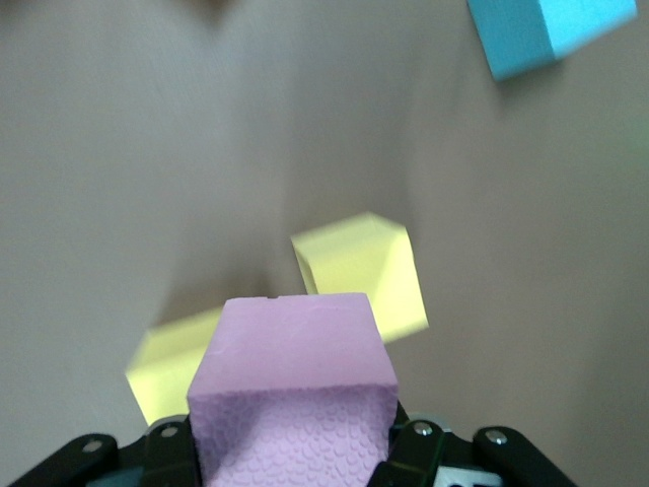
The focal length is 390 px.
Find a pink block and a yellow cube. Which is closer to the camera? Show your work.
Pink block: at (291, 398), depth: about 11.2 cm
Yellow cube: at (163, 367), depth: about 21.0 cm
Compare the depths: 11.2 < 21.0
Closer to the camera: pink block
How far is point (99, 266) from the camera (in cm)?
25.0
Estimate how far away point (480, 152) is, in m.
0.29
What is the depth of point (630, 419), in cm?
38.0
